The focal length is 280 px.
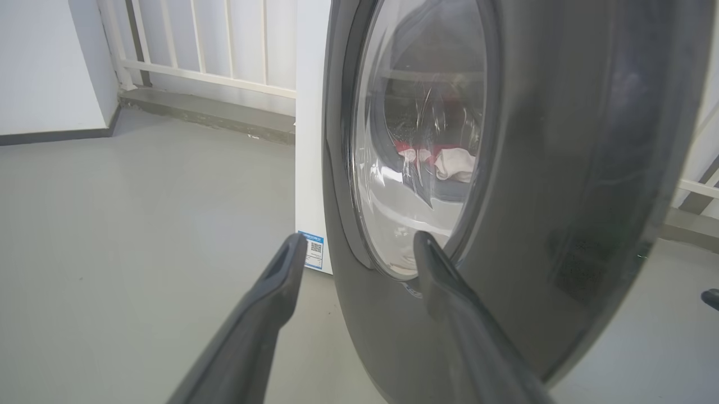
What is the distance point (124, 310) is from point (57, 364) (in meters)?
0.133

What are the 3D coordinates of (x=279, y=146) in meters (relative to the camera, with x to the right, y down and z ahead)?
(-0.402, -0.353, 1.365)

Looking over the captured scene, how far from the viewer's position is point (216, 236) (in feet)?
2.624

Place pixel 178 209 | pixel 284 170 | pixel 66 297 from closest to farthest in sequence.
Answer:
pixel 66 297
pixel 178 209
pixel 284 170

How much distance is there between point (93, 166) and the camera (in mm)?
1007

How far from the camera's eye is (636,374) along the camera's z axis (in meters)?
0.615

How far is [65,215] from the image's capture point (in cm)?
77.4

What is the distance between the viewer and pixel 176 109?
140.6 centimetres

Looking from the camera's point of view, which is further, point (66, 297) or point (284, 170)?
point (284, 170)

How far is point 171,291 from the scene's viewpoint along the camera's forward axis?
0.626m

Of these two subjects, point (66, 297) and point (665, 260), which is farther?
point (665, 260)

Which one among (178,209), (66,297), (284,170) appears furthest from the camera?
(284,170)

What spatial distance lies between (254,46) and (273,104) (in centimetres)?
30.1

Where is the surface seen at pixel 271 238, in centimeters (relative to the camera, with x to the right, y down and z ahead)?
(-26.7, 6.4, 82.4)

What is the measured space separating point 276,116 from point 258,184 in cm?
61.5

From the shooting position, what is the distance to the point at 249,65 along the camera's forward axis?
133.1 cm

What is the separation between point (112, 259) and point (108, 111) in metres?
0.963

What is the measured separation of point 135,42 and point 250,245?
1373mm

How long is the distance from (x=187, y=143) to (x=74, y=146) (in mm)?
445

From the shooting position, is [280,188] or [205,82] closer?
[280,188]

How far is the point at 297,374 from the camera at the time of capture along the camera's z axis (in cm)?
53.2

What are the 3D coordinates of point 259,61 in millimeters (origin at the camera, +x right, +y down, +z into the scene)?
(-487, -759, 1312)

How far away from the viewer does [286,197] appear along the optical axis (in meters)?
0.995
